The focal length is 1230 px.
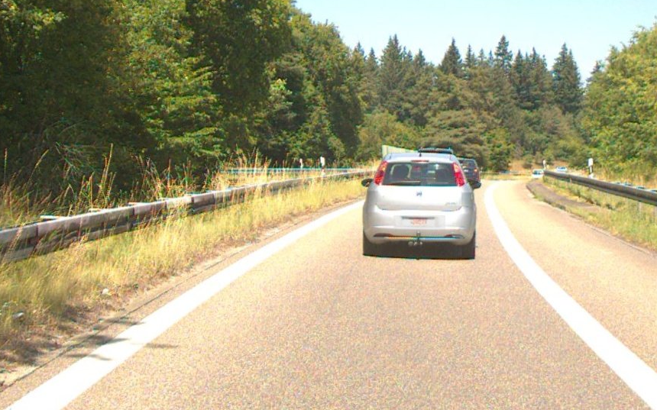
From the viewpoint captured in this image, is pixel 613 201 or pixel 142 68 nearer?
pixel 142 68

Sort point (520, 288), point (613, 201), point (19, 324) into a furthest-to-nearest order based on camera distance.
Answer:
point (613, 201) > point (520, 288) > point (19, 324)

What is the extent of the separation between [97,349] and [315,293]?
427cm

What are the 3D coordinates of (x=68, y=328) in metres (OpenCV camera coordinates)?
(-2.09, 0.94, 10.02)

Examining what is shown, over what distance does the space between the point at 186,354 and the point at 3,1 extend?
55.7 feet

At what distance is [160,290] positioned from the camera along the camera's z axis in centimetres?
1317

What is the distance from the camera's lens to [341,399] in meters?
7.66

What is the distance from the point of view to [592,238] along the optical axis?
75.4ft

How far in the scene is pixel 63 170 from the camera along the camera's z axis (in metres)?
28.7

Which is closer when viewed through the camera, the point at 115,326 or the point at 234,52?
the point at 115,326

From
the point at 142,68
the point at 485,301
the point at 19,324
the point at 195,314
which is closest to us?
the point at 19,324

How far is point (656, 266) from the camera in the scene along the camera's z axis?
17.6 m

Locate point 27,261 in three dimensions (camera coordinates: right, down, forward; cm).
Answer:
(-274, 49, 1130)

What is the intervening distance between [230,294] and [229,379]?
477 centimetres

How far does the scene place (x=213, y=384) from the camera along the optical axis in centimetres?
812

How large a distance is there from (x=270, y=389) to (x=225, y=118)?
35.3m

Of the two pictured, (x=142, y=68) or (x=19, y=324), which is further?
(x=142, y=68)

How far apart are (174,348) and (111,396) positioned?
190 centimetres

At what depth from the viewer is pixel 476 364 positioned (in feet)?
29.7

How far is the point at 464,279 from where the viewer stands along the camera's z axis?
15017 mm

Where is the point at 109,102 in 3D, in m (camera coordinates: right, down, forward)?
(-5.43, -2.43, 30.69)

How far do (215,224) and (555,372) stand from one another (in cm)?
1142

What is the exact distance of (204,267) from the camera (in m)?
15.7
